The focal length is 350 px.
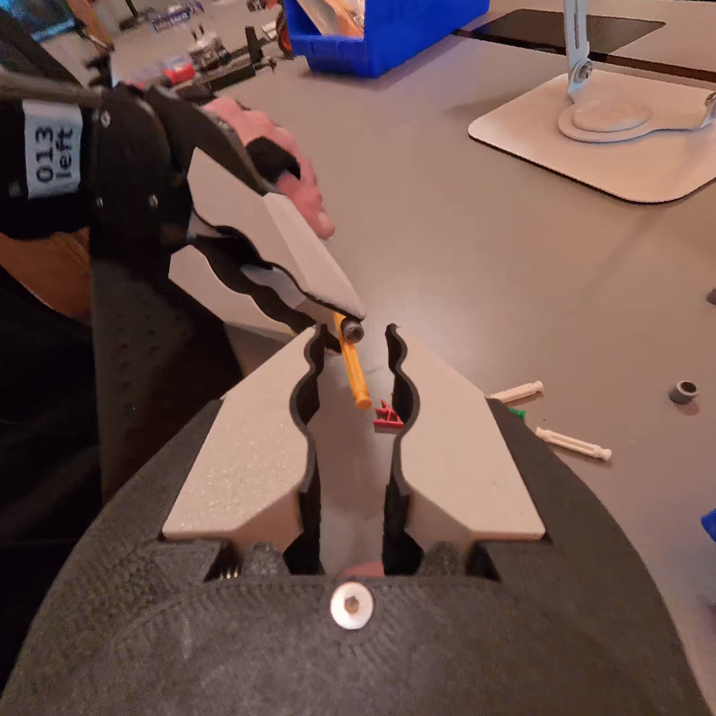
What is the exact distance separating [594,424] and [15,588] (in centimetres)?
34.3

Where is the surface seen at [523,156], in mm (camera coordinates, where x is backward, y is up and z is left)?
(-334, 188, -154)

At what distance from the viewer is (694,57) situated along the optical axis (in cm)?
37.3

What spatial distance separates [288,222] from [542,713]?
0.508ft

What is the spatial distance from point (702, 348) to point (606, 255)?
8.6cm

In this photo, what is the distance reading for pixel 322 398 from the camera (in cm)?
23.2

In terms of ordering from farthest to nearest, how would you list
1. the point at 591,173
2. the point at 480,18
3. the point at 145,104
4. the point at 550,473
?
1. the point at 480,18
2. the point at 591,173
3. the point at 145,104
4. the point at 550,473

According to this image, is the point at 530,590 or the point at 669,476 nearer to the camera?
the point at 530,590

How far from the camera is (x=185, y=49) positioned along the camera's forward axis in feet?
3.51

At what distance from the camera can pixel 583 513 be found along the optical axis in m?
0.07

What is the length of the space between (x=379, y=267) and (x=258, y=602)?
0.892 ft

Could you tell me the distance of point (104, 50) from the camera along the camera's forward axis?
6.216 feet

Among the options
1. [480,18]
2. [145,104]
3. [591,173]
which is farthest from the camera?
[480,18]

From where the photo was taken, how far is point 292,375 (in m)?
0.10

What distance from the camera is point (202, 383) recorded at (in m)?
0.24

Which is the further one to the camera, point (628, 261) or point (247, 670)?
point (628, 261)

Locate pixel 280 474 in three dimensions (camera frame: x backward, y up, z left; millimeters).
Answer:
(-72, -24, 16)

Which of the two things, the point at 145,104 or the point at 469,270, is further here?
the point at 469,270

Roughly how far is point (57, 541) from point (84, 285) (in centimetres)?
68.2

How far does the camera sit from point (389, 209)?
0.34 metres

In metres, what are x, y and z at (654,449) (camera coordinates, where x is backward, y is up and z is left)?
(-0.171, -0.044, -0.143)

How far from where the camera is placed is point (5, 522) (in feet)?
0.71

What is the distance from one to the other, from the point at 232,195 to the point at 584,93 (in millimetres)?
410
